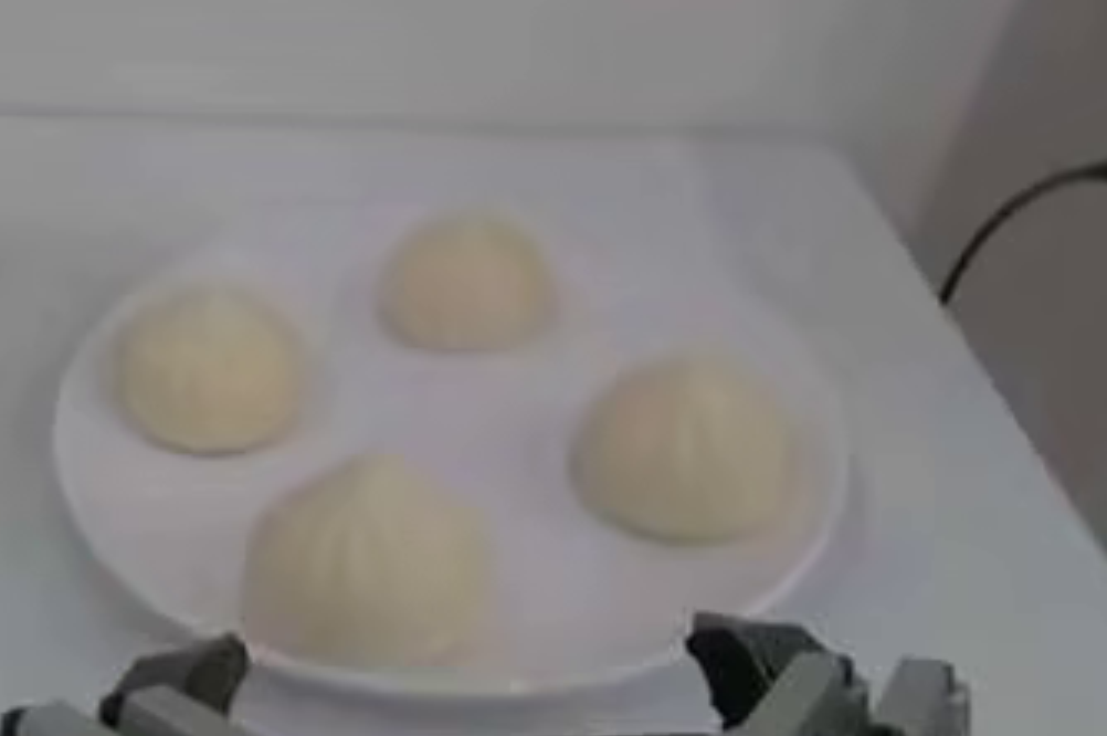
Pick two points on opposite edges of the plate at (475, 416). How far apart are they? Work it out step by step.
True span ≈ 30.7 cm
Edges: (53, 437), (845, 470)
Span in the image = √((845 - 53)² + (470 - 437)²) = 793 px
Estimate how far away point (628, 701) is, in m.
0.357
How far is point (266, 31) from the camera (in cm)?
69.8
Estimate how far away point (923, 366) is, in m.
0.561
